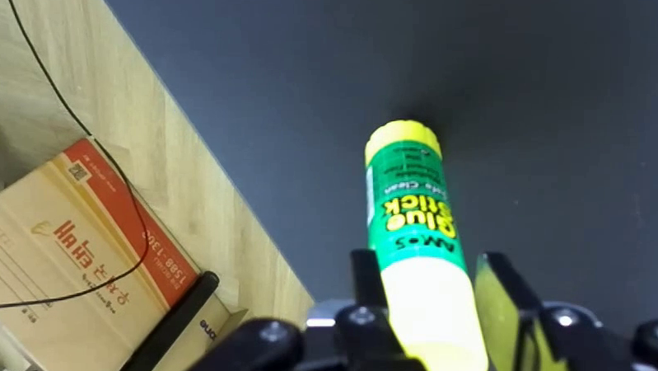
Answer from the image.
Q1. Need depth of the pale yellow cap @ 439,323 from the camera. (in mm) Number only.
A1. 151

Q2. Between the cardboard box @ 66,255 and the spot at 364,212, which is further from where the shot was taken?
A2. cardboard box @ 66,255

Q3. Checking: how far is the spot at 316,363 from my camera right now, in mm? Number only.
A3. 117

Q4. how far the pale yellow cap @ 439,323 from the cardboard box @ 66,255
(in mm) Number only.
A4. 1163

